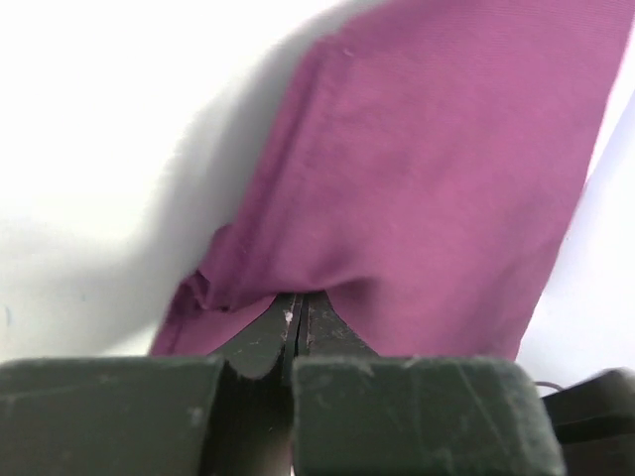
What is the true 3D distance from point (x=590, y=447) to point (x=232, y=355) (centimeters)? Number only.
19.9
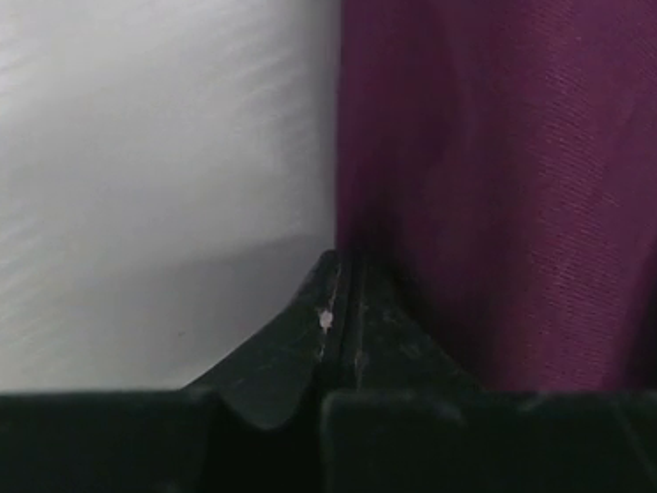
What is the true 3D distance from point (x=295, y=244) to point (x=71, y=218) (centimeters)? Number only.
4.4
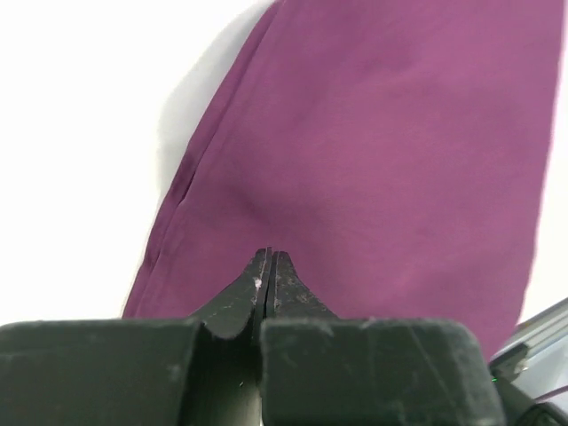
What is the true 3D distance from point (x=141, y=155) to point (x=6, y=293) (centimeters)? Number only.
9.0
